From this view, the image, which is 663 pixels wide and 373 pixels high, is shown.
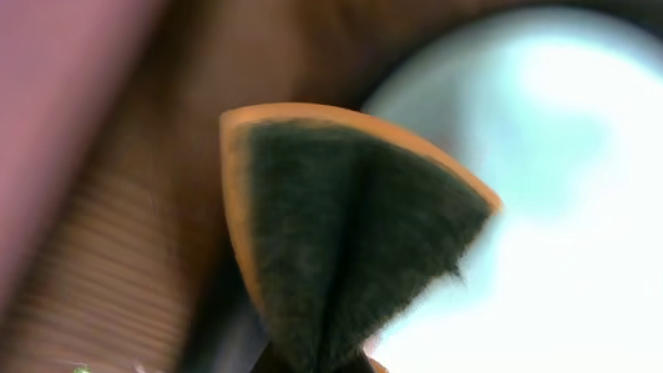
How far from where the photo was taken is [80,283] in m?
0.116

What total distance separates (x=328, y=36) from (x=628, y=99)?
0.120 metres

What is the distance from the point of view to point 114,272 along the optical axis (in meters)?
0.118

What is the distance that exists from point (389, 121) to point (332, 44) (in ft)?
0.108

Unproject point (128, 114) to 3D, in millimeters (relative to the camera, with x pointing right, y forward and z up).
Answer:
(-61, 120, 22)

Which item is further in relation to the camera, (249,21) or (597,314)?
(597,314)

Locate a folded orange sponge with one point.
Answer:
[342, 227]

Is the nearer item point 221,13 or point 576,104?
point 221,13

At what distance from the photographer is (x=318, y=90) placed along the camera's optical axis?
13.9cm

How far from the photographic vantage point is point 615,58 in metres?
0.161

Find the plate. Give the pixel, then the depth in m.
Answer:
[560,227], 0.155 m

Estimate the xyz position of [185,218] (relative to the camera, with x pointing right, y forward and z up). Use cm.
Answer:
(-4.6, 12.5, -1.0)

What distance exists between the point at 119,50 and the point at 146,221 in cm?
5.2

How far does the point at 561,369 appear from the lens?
0.512 ft

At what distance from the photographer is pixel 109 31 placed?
0.388ft

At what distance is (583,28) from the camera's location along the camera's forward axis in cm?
15.8

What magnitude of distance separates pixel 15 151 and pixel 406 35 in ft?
0.429

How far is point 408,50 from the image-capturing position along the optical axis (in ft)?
0.488
